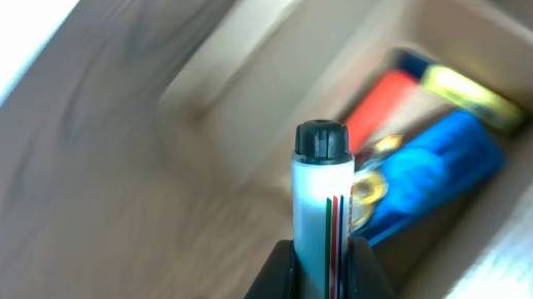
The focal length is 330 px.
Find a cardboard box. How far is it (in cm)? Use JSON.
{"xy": [372, 10], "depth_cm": 24.2}
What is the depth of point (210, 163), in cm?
32.5
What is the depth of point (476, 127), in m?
0.273
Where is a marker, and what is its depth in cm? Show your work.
Pixel: (323, 159)
Endpoints: (293, 222), (350, 222)
Apparent size = 350 − 293 = 57 px
Physical size ≈ 1.4 cm
Depth = focal length × physical size ÷ apparent size = 330 × 1.4 ÷ 57 = 8.1 cm
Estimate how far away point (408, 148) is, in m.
0.272
